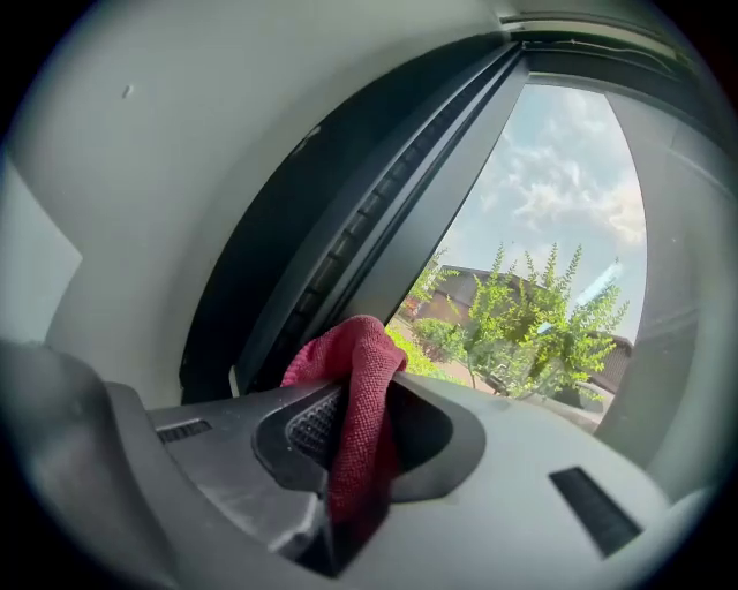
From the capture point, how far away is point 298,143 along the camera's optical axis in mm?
82

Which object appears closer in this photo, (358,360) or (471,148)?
(358,360)

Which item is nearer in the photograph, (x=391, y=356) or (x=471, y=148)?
(x=391, y=356)

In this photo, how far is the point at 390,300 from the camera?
136 millimetres

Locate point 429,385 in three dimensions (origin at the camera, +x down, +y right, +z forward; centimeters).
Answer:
(5.0, 2.9, 8.1)

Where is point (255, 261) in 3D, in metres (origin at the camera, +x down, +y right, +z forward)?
(-0.017, -0.071, 0.093)

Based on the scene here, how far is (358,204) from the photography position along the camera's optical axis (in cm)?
8.0

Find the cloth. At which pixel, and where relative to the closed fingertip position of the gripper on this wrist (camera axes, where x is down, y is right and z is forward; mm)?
(353,357), offset (-15, -4, -14)

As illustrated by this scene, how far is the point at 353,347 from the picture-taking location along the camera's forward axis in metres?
0.099

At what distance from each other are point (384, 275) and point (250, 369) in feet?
0.334

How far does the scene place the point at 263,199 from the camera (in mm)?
84

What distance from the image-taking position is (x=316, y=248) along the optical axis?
85 mm

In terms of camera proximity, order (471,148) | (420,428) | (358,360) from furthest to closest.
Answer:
(471,148), (358,360), (420,428)

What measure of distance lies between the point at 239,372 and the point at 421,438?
0.370ft

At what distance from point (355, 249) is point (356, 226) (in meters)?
0.012

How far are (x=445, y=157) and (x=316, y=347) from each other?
16.3 centimetres

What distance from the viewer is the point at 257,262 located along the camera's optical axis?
0.093 m

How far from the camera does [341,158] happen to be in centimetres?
9.5
